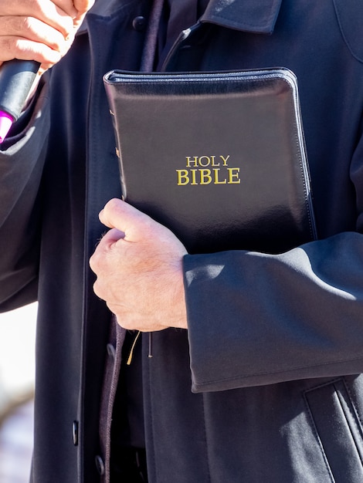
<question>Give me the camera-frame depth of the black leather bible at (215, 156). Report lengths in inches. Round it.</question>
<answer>About 36 in.</answer>
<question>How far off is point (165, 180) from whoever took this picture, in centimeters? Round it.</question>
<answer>93 cm from the camera.</answer>
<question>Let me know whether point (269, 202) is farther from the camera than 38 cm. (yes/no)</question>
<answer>Yes.</answer>
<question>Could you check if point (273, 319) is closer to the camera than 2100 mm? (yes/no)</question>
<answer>Yes.</answer>
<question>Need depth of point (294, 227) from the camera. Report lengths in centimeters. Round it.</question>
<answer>About 94 cm from the camera.</answer>
